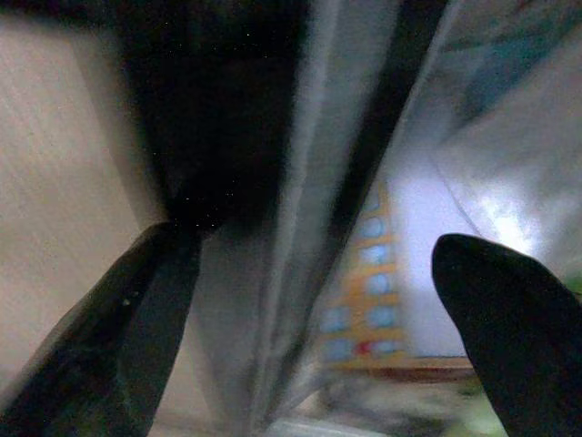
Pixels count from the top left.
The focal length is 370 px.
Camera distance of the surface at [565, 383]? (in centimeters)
Around 5.8 centimeters.
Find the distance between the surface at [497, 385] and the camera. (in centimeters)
Around 7.3 centimeters.
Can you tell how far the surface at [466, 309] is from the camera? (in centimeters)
Around 8.5 centimeters.
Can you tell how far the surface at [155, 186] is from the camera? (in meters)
Around 0.088 meters.
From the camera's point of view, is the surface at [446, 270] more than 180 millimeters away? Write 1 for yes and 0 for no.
0
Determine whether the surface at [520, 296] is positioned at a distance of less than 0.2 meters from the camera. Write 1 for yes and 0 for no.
1
